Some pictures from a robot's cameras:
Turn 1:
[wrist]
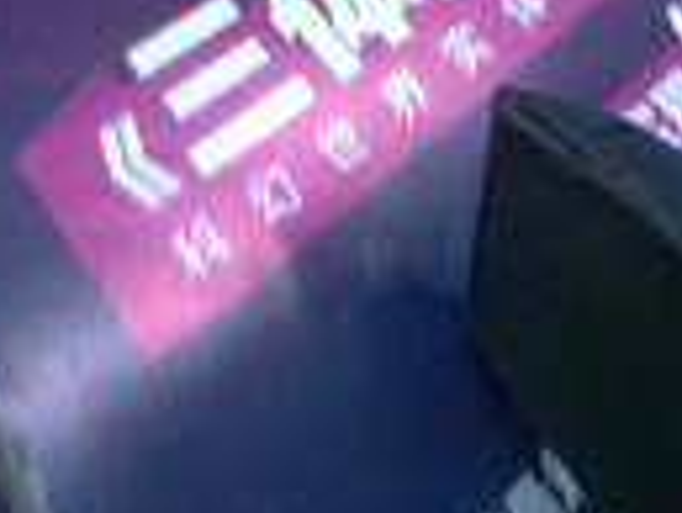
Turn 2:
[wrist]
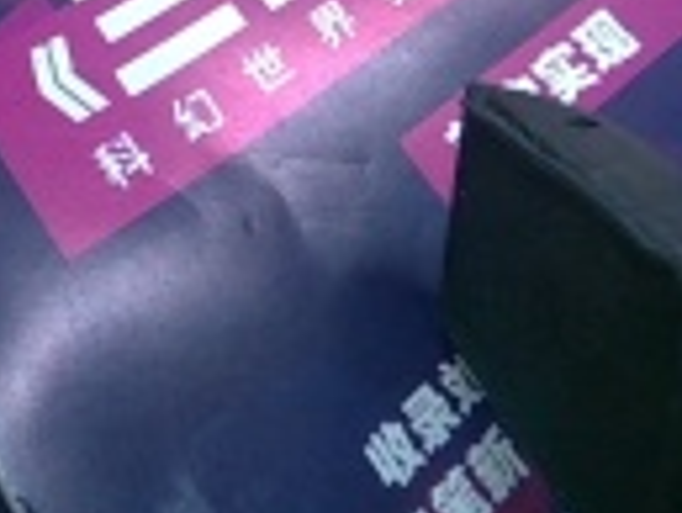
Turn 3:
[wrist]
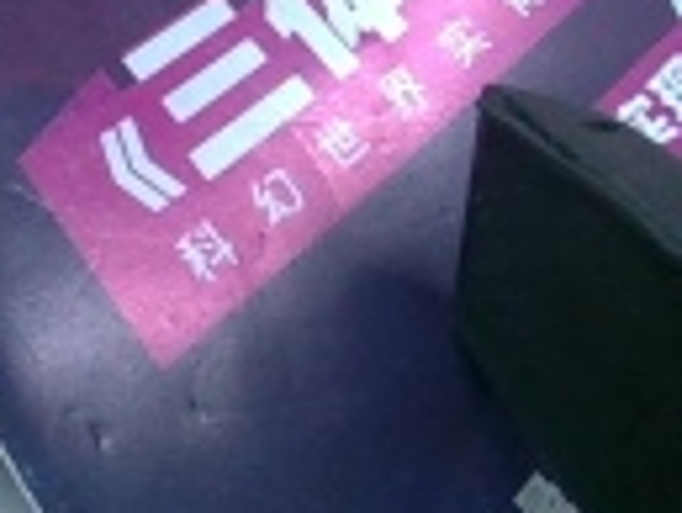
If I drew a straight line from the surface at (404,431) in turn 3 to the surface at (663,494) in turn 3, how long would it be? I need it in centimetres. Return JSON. {"result_cm": 2.0}
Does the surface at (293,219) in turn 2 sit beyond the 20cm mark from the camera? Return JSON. {"result": false}
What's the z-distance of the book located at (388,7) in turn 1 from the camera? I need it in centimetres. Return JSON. {"result_cm": 11.7}
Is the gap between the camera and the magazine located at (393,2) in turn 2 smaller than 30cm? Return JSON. {"result": true}
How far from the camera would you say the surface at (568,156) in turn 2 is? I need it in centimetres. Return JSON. {"result_cm": 9.0}
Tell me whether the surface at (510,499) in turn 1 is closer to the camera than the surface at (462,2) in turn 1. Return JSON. {"result": true}
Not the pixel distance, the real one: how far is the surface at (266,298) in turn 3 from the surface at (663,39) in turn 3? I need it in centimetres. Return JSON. {"result_cm": 4.8}
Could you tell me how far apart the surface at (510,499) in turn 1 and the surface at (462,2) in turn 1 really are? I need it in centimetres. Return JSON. {"result_cm": 5.0}
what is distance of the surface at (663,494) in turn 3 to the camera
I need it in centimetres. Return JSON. {"result_cm": 7.8}
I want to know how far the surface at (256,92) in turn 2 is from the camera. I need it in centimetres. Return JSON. {"result_cm": 10.6}
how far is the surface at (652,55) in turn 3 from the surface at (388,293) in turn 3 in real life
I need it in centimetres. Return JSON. {"result_cm": 3.7}
